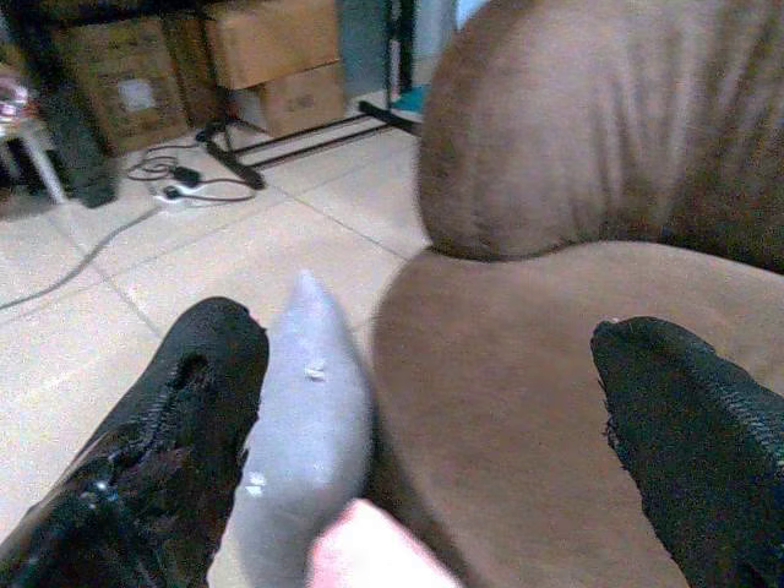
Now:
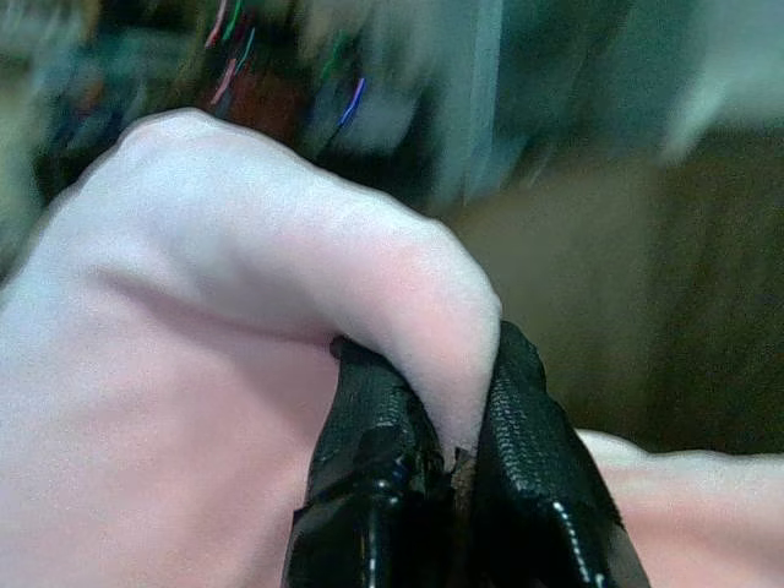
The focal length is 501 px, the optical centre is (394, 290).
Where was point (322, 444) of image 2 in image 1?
on the gripper
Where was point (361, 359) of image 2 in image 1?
on the gripper
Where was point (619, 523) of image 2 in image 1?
on the gripper
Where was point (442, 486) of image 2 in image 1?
on the gripper
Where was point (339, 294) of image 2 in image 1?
out of view
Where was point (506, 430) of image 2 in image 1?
on the gripper
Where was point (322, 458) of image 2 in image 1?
on the gripper
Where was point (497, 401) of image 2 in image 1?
on the gripper
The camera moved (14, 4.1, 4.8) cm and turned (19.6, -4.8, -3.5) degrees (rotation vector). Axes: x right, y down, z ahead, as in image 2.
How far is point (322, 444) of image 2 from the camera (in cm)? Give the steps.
In image 1: it moves with the camera, so can't triangulate
Depth ≈ 6.4 cm
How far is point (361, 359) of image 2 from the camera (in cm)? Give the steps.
In image 1: it moves with the camera, so can't triangulate
Depth ≈ 7.6 cm
